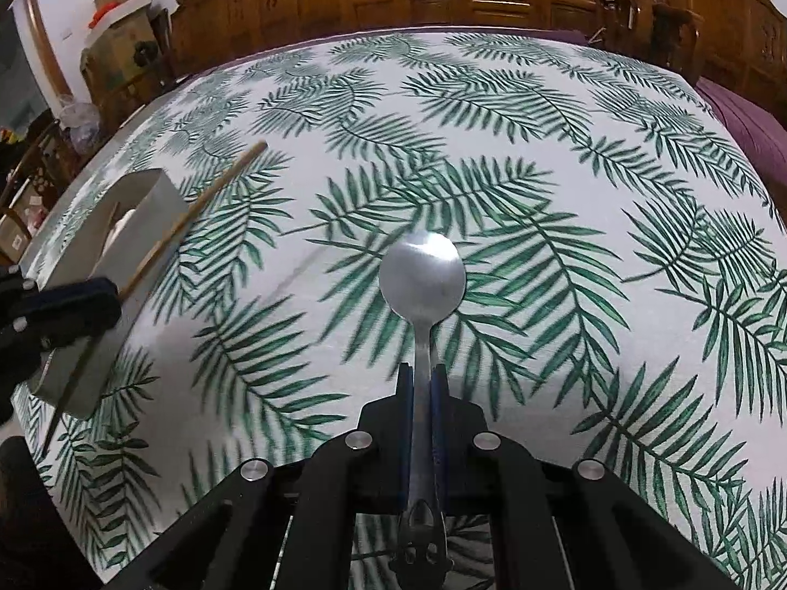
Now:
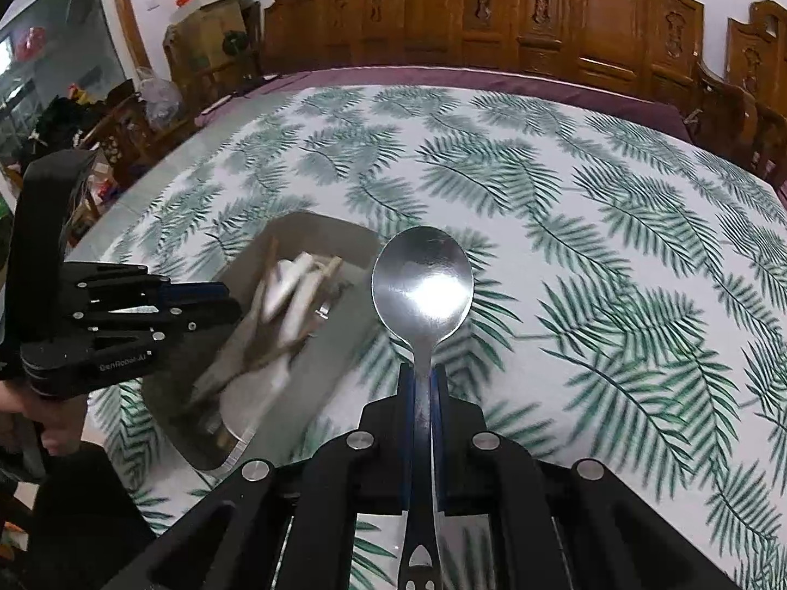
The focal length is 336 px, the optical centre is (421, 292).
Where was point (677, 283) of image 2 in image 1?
[512, 149]
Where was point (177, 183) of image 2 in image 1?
[82, 191]
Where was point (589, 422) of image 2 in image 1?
[348, 310]
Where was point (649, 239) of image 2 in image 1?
[479, 115]
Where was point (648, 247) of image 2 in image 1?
[475, 123]
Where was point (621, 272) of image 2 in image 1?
[428, 149]
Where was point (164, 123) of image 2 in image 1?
[88, 145]
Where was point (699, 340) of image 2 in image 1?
[541, 202]
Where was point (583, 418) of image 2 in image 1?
[341, 307]
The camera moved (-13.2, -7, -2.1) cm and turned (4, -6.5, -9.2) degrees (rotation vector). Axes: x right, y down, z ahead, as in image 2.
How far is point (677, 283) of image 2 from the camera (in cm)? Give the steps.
Same point in image 1: (512, 149)
Lens distortion: too large to triangulate
Depth by eye ≈ 24.9 cm
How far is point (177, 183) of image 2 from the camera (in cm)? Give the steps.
Same point in image 1: (82, 191)
Lens distortion: too large to triangulate
Depth by eye ≈ 51.0 cm
